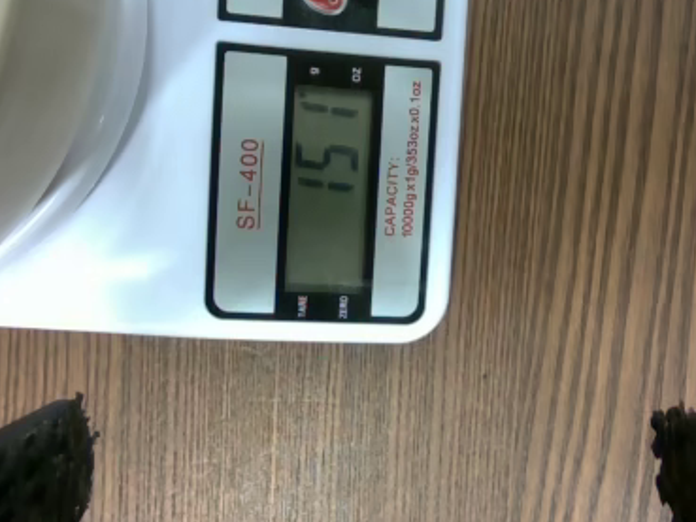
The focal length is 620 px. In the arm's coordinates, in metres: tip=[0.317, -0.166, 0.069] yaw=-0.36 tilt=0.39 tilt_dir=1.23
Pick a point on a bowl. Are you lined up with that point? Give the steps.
Bowl: at (29, 127)
Spot straight below the gripper: (390, 336)
Gap right in the picture ≈ -0.053 m
Gap up in the picture ≈ 0.047 m
Picture right, in the arm's axes = (cos(yaw), sin(yaw)) = (cos(-0.36), sin(-0.36)) = (0.936, -0.352)
Picture up, in the arm's axes = (-sin(yaw), cos(yaw)) = (0.352, 0.936)
Move = gap right × picture right + gap up × picture up = -0.053 × (0.936, -0.352) + 0.047 × (0.352, 0.936) = (-0.033, 0.063) m
New position = tip + move = (0.317, -0.166) + (-0.033, 0.063) = (0.284, -0.103) m
Distance to move = √((-0.033)² + 0.063²) = 0.071 m
Lined up (within 0.02 m)? 0.071 ≥ 0.02, so no
